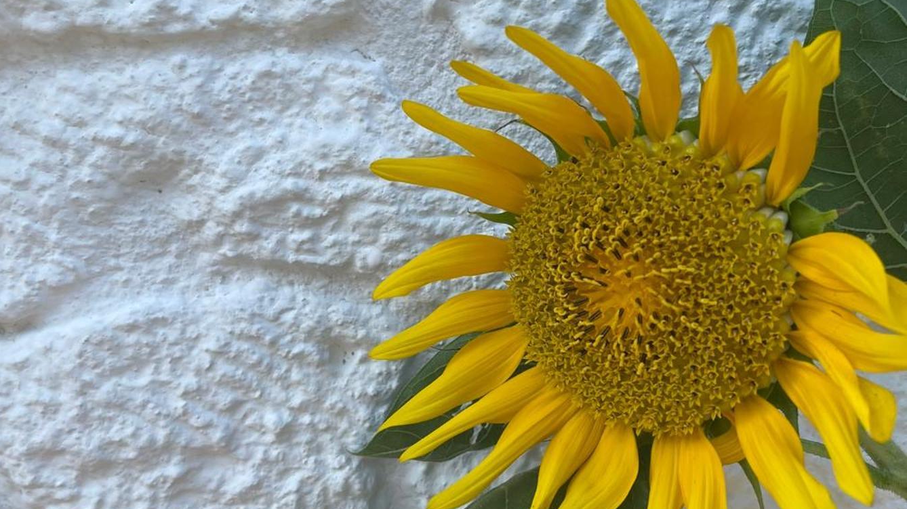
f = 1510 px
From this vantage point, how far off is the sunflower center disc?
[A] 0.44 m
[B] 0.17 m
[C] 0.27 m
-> A
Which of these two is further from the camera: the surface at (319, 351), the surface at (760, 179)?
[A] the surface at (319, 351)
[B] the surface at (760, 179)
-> A
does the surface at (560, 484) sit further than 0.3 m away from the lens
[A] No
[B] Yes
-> B
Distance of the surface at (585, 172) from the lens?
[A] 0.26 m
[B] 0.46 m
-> B
